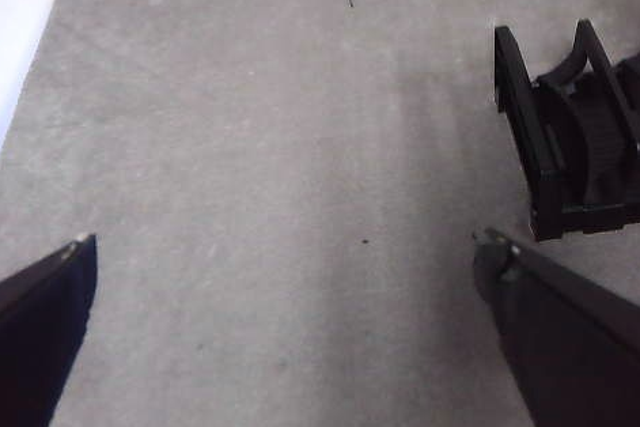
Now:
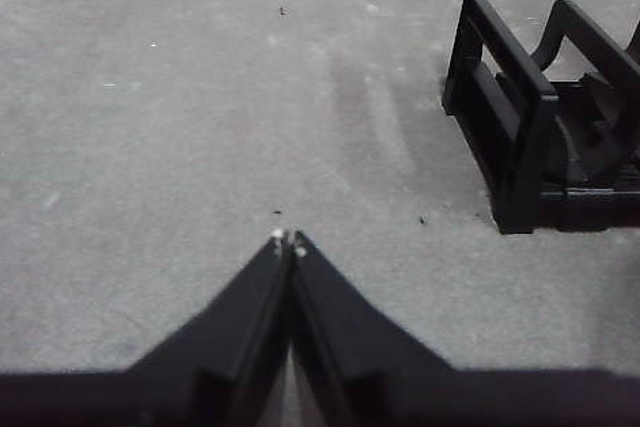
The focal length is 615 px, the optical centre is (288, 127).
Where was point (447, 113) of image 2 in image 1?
[499, 111]
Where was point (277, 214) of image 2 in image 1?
[365, 243]
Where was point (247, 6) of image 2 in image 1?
[321, 1]
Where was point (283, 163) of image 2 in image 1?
[365, 192]
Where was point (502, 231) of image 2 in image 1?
[537, 239]
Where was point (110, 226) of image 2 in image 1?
[254, 269]
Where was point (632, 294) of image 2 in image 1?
[634, 288]
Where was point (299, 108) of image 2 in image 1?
[374, 126]
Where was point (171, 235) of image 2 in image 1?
[295, 272]
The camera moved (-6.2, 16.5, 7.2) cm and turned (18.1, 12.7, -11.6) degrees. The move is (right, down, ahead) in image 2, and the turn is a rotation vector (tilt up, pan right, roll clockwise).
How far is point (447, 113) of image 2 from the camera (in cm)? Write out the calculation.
In image 1: (499, 111)
Lens distortion: small
Without the rotation = (499, 111) rotated by (-18.1, -12.7, 11.6) degrees = (341, 336)
Shift in y = 336 - 113 = 223 px
Pixels from centre = 336 - 127 = 209 px
Depth = (focal length · move down - pixels from centre · move ahead) / shift = (615 · 16.5 - 209 · 7.2) / 223 = (10147.5 - 1504.8) / 223 = 8642.7 / 223 = 38.8 cm
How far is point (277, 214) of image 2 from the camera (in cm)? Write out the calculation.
In image 1: (365, 243)
Lens distortion: small
Without the rotation = (365, 243) rotated by (-18.1, -12.7, 11.6) degrees = (179, 465)
Shift in y = 465 - 214 = 251 px
Pixels from centre = 465 - 127 = 338 px
Depth = (focal length · move down - pixels from centre · move ahead) / shift = (615 · 16.5 - 338 · 7.2) / 251 = (10147.5 - 2433.6) / 251 = 7713.9 / 251 = 30.7 cm
